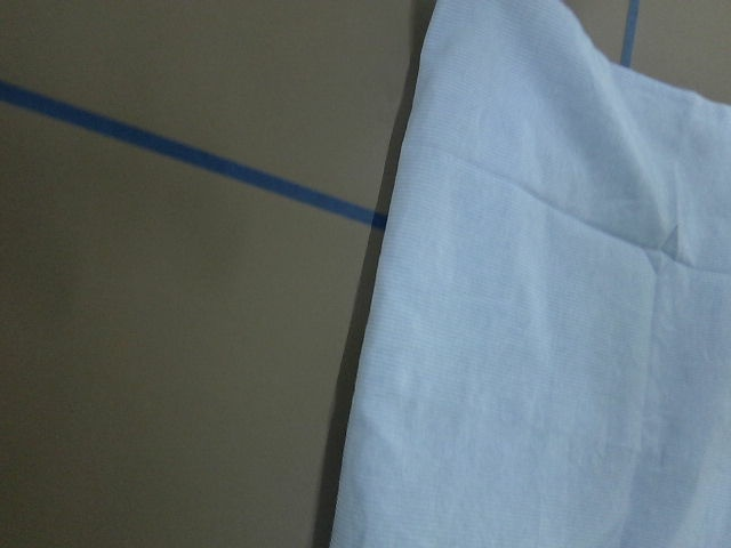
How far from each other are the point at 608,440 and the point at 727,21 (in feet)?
1.242

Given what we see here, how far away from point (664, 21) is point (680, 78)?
48mm

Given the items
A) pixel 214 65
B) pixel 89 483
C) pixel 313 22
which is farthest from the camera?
pixel 313 22

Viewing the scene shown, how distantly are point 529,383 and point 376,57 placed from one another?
23.0cm

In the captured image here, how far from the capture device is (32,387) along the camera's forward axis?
10.00 inches

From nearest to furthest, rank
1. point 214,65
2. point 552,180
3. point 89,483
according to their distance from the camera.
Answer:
point 89,483 → point 214,65 → point 552,180

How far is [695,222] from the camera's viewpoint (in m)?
0.419

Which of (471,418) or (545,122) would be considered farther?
(545,122)

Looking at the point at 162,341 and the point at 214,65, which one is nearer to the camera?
the point at 162,341

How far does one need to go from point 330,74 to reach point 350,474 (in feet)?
0.764

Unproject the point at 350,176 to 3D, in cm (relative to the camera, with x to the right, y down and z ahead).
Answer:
(-1.0, -6.1, 32.1)

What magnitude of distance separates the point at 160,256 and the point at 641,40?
0.397m

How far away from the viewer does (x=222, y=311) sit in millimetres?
288

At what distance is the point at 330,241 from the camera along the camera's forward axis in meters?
0.313

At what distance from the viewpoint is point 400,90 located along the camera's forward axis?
13.36 inches

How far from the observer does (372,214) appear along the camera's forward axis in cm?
32.4

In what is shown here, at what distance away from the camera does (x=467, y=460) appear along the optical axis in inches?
12.48

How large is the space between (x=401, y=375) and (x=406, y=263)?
0.065 meters

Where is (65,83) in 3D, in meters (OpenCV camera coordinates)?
(-0.153, -0.099, 0.270)

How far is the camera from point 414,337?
0.309 m

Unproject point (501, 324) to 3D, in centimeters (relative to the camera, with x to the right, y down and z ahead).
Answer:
(8.7, 3.1, 34.0)

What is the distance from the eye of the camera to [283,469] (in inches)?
11.47
